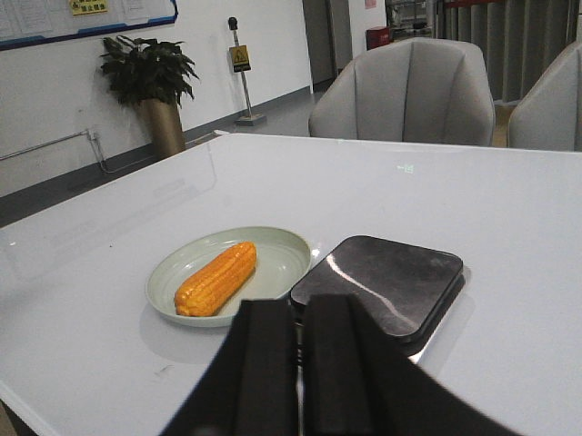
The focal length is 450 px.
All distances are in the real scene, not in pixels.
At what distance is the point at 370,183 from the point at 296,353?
2.285ft

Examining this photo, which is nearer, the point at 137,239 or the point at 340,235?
the point at 340,235

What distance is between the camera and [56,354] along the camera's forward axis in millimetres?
478

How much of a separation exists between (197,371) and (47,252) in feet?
1.38

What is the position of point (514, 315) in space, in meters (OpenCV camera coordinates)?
(0.213, 0.102, 0.426)

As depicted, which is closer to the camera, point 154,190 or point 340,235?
point 340,235

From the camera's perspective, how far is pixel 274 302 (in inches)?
4.12

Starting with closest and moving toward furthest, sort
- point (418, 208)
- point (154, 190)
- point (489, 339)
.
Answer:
point (489, 339)
point (418, 208)
point (154, 190)

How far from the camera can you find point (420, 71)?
1179 millimetres

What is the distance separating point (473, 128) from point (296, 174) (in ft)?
1.50

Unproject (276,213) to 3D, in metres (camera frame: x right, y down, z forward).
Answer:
(-0.019, 0.009, 0.720)

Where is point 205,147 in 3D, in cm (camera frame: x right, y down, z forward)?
(-21.2, -15.4, 115.5)

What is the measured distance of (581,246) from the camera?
1.683 feet

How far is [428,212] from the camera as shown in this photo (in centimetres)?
64.5

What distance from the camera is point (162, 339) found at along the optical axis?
1.553 ft

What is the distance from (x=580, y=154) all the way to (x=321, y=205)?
0.45 metres

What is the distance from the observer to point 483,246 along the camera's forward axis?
1.778 ft

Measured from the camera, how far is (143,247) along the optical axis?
2.224ft

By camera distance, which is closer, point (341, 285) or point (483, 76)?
point (341, 285)

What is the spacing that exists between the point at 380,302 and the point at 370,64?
0.96m

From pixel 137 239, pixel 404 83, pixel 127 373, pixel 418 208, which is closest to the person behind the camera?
pixel 127 373

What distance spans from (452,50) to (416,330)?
94.8cm

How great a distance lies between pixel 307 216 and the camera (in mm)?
692
